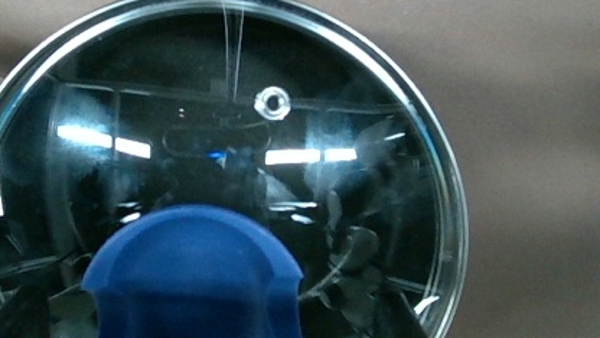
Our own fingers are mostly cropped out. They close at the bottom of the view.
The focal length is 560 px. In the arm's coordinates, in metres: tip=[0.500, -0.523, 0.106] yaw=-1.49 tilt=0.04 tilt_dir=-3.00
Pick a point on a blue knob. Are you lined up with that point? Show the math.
Blue knob: at (192, 317)
Where the gripper would land: (211, 323)
Gap right in the image ≈ -0.003 m
Gap up in the image ≈ 0.010 m
Image right, in the arm's axes = (cos(yaw), sin(yaw)) = (cos(-1.49), sin(-1.49)) = (0.081, -0.997)
Image up, in the arm's axes = (-sin(yaw), cos(yaw)) = (0.997, 0.081)
Move = gap right × image right + gap up × image up = -0.003 × (0.081, -0.997) + 0.010 × (0.997, 0.081) = (0.010, 0.004) m
Goal = tip + move = (0.500, -0.523) + (0.010, 0.004) = (0.510, -0.519) m
Distance to move = √(0.010² + 0.004²) = 0.011 m
Lined up (within 0.02 m)? 0.011 < 0.02, so yes
